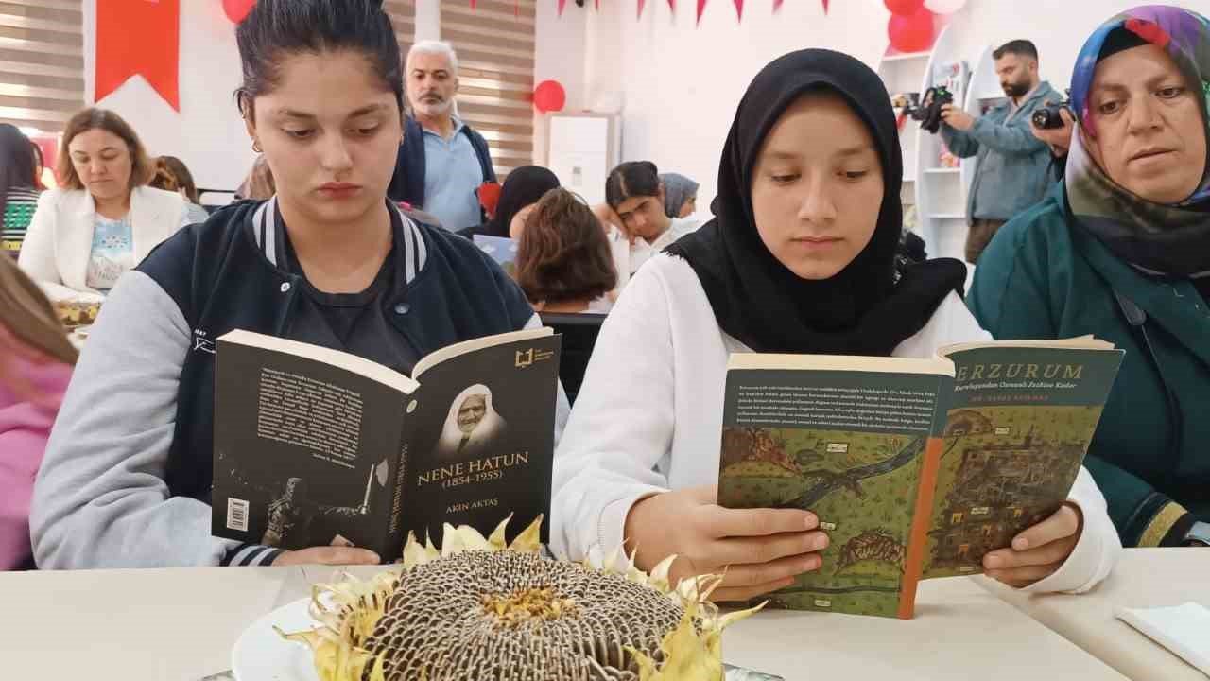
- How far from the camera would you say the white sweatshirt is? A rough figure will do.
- About 1.6 meters.
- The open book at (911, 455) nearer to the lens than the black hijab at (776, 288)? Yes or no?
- Yes
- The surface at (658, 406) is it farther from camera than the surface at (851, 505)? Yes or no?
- Yes
